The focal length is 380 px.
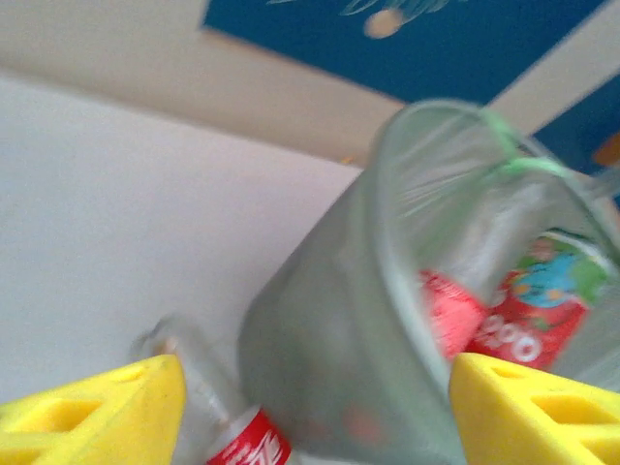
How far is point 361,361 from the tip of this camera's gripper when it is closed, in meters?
0.121

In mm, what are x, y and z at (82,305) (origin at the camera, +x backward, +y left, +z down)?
(-355, 214, 69)

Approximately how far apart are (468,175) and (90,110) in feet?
1.403

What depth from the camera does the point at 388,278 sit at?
0.169 meters

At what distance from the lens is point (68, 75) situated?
0.449 meters

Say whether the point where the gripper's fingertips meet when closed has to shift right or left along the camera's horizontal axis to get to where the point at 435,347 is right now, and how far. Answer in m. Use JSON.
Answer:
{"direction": "right", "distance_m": 0.051}

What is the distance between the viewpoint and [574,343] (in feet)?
0.947

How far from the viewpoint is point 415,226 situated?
31.1 cm

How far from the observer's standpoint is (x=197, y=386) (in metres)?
0.364

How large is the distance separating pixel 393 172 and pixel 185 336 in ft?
0.937

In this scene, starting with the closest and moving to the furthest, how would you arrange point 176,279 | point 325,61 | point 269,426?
1. point 269,426
2. point 176,279
3. point 325,61

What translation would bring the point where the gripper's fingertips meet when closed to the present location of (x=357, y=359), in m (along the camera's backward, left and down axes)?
(-0.116, -0.025, 0.036)

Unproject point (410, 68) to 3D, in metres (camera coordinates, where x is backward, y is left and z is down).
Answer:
(-0.495, -0.130, -0.214)

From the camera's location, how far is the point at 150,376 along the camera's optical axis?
78 mm

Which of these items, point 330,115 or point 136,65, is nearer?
point 136,65

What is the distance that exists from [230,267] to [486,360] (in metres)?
0.384

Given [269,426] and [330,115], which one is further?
[330,115]

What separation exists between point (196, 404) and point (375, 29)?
1.461 feet

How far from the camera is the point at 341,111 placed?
1.806ft

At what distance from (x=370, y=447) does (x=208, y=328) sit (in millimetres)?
222

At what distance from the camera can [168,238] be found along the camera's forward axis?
0.424 meters

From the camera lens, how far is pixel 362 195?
203 mm

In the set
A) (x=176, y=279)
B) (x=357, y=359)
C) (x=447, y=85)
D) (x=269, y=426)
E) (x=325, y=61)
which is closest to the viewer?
(x=357, y=359)

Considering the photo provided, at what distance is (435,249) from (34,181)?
1.297 feet

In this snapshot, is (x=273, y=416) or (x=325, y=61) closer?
(x=273, y=416)

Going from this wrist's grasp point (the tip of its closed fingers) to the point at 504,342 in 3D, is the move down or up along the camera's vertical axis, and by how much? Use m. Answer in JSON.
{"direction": "down", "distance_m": 0.043}

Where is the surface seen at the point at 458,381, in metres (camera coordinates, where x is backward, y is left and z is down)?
(-0.089, -0.035, 0.035)
